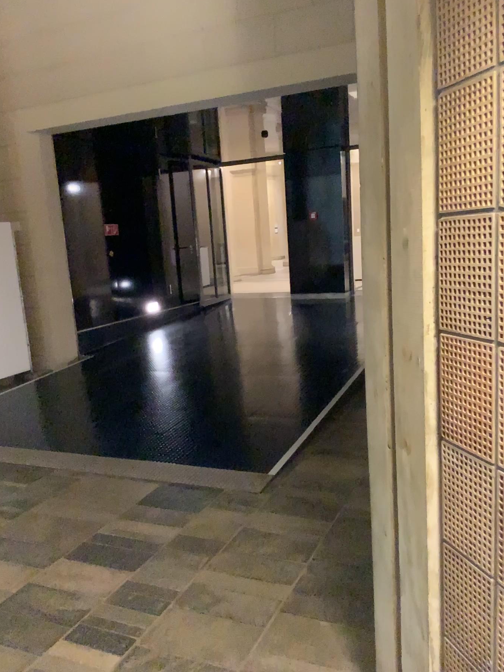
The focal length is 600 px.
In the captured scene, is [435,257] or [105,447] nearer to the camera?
[435,257]

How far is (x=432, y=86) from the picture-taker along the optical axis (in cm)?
126

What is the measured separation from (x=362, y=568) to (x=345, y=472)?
117cm

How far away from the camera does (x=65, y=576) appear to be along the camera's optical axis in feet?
9.37

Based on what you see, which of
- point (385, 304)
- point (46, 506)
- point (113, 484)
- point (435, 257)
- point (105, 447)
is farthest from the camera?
point (105, 447)

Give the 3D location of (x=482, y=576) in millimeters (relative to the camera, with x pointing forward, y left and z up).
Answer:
(1269, -491, -512)

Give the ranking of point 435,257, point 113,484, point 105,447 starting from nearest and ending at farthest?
point 435,257
point 113,484
point 105,447

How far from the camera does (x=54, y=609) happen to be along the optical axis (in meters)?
2.59

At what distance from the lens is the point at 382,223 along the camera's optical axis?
4.96 feet

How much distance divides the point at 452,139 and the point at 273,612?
2022mm

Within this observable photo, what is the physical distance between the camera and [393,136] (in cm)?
140

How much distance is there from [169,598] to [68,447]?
2.55 metres

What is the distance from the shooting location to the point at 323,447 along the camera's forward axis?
4.40m

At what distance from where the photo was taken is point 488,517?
4.03 feet

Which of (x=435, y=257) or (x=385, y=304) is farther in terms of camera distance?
(x=385, y=304)

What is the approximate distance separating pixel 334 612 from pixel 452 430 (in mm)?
1464

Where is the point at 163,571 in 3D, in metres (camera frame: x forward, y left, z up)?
(2.84, 0.42, -1.12)

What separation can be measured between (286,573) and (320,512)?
66 cm

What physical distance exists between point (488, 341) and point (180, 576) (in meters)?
2.11

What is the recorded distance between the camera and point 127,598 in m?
2.64

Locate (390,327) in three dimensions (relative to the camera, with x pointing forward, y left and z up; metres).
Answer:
(1.53, -0.35, 0.02)

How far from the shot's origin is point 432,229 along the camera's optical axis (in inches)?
51.7
